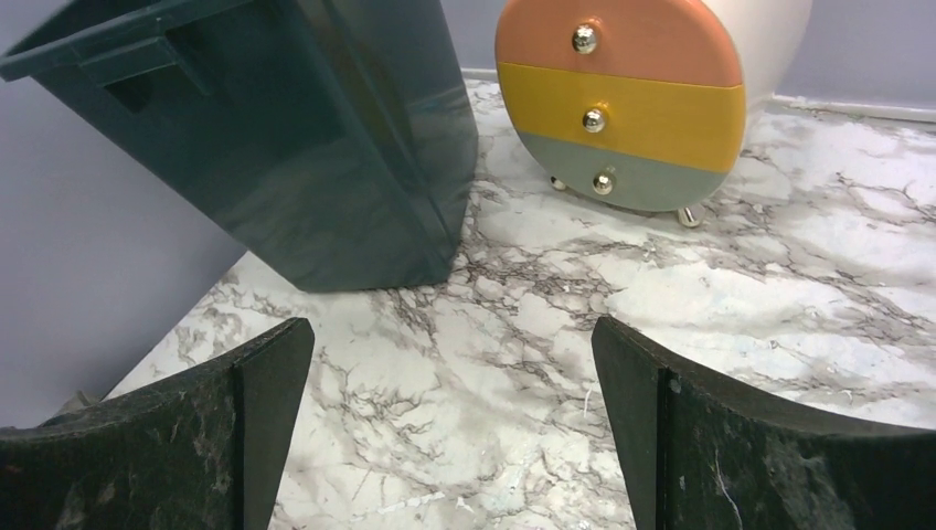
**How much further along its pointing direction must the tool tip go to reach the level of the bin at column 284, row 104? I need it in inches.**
The bin at column 284, row 104 is 9.1 in ahead.

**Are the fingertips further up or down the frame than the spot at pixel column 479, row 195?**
In the frame, the fingertips appear further down.

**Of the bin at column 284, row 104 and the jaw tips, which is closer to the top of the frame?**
The bin at column 284, row 104 is closer to the top edge than the jaw tips.

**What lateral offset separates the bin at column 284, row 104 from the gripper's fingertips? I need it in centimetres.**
Looks like 12.6 cm left.

